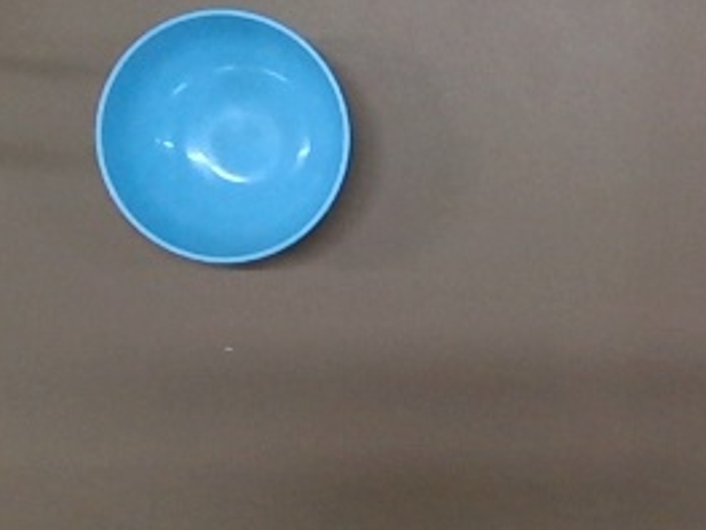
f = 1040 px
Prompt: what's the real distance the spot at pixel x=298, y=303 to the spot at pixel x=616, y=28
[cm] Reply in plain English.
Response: The distance from the spot at pixel x=298, y=303 to the spot at pixel x=616, y=28 is 24.6cm.

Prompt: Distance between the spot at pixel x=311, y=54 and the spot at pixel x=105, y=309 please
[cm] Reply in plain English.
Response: Going straight from the spot at pixel x=311, y=54 to the spot at pixel x=105, y=309 covers 20.0cm.

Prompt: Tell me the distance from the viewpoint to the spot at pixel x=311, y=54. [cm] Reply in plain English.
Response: Looking through the camera, the spot at pixel x=311, y=54 is about 55.4cm away.

